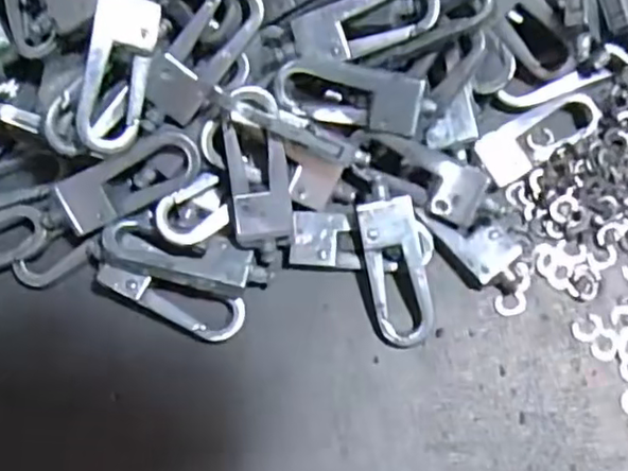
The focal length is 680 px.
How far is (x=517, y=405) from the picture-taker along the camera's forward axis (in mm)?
174

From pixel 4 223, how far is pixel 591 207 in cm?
15.8

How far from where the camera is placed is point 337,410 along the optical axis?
6.91 inches

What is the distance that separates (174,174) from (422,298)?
0.072 meters

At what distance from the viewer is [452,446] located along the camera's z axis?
6.75 inches

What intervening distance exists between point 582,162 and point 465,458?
85 millimetres

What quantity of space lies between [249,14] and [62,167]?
0.067 meters

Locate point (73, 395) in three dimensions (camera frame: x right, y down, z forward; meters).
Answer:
(-0.063, 0.042, 0.178)

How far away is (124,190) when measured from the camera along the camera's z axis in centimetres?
17.6

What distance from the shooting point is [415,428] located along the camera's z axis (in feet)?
0.568

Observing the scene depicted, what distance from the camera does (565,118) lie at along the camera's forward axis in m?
0.195

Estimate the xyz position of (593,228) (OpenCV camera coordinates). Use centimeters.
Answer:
(7.6, -0.2, 18.4)

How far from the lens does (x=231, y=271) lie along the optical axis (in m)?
0.173

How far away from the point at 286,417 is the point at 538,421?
0.064 meters

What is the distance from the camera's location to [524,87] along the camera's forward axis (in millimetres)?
196

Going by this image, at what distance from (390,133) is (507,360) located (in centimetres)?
6.7

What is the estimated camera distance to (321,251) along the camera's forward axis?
0.181m

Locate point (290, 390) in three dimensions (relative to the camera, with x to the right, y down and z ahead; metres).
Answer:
(-0.006, 0.040, 0.177)
